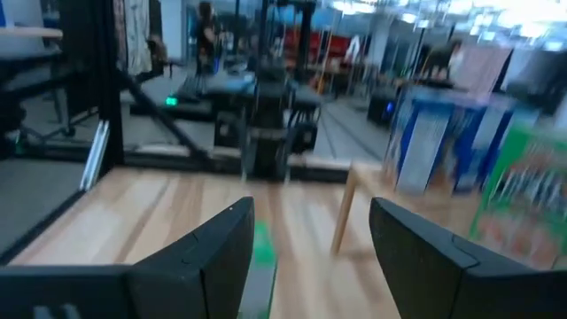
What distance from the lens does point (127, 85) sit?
2.061 feet

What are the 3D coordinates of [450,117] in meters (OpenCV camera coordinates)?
(0.195, -0.055, 0.341)

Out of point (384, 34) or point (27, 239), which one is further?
point (384, 34)

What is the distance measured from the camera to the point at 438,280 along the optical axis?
2.54 inches

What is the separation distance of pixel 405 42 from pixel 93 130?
304.3cm

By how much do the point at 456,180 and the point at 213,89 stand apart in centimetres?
89.7

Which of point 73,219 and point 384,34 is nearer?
point 73,219

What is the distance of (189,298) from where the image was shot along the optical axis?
2.10 inches

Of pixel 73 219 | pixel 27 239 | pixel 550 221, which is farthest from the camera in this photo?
pixel 73 219

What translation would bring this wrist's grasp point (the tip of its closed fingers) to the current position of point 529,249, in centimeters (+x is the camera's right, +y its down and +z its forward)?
(20.6, 5.8, 14.6)

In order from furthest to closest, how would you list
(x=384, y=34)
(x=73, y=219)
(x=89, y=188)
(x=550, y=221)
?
1. (x=384, y=34)
2. (x=89, y=188)
3. (x=73, y=219)
4. (x=550, y=221)

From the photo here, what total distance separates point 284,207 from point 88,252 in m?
0.343

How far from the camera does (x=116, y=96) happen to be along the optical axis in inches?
24.53

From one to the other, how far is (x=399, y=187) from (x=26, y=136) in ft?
2.650

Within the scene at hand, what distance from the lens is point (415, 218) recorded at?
86 mm

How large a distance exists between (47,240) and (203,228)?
0.492 m

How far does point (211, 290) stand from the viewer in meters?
0.064

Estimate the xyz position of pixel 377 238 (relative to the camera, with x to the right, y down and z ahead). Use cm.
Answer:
(3.0, 2.5, 9.6)

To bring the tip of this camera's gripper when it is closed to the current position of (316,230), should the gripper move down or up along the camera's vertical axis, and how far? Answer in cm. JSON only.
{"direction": "down", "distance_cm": 10.9}

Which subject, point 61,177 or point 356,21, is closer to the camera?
point 61,177

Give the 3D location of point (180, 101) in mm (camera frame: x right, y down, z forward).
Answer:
(-409, -236, 1089)

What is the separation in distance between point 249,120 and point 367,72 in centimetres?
299.0

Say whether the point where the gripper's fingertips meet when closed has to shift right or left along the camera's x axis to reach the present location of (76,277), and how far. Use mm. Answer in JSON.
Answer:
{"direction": "left", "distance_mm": 37}

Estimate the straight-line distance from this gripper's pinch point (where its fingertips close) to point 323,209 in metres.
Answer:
0.515

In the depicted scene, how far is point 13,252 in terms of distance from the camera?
1.288 ft

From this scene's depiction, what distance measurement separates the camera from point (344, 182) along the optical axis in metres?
0.746

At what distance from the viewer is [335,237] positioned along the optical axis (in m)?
0.497
